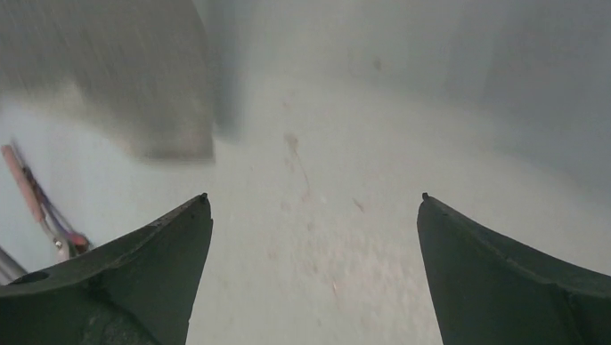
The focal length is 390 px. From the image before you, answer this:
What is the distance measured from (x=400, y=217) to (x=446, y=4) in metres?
0.11

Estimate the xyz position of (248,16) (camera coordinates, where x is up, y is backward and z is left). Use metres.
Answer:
(0.098, -0.239, 0.035)

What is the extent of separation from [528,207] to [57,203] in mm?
459

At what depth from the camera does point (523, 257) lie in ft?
0.29

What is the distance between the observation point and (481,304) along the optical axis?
0.09 m

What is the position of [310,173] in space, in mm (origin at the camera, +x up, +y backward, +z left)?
(-1, -230, -3)

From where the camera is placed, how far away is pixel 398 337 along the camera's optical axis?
21.2 centimetres

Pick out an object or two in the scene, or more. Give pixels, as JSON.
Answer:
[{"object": "blurred napkin", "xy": [70, 44]}]

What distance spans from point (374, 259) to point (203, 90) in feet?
0.53

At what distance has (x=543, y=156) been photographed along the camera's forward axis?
15.9 cm

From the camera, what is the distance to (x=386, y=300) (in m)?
0.21

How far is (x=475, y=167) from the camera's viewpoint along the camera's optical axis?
0.577 feet

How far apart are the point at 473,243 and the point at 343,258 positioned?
0.13 metres

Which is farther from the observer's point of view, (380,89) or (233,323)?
(233,323)

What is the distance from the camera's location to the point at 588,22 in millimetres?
143

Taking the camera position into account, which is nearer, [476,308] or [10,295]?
[10,295]

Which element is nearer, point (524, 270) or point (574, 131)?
point (524, 270)

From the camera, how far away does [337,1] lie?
0.20 meters
